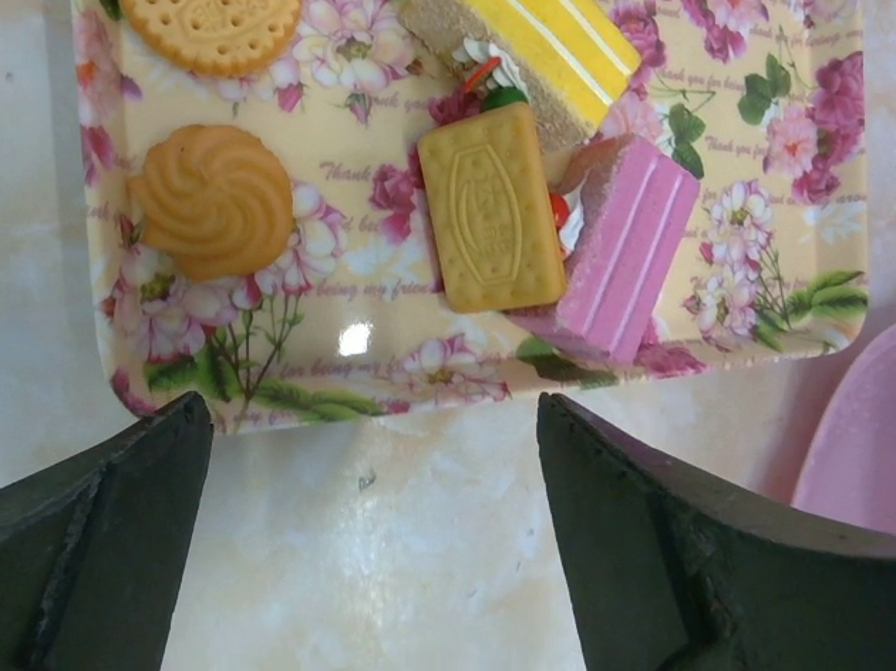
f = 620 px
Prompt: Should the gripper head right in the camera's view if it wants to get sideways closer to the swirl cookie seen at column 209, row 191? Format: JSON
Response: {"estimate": "no"}

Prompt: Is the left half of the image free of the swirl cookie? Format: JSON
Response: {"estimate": "no"}

